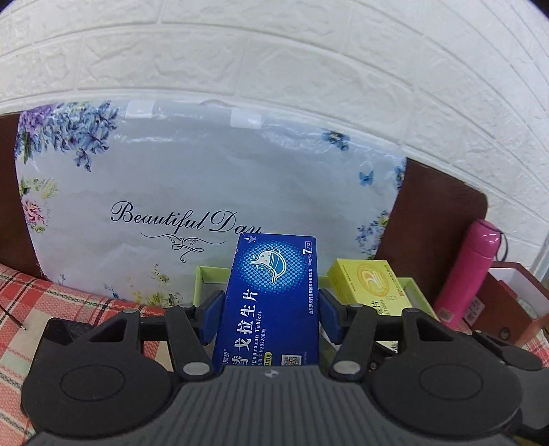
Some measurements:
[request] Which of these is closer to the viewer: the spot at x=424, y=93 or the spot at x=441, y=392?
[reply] That would be the spot at x=441, y=392.
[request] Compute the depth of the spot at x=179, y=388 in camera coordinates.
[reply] Looks like 53 millimetres.
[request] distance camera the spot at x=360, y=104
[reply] Around 242 millimetres.
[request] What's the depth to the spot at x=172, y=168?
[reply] Roughly 233 millimetres from the viewpoint.
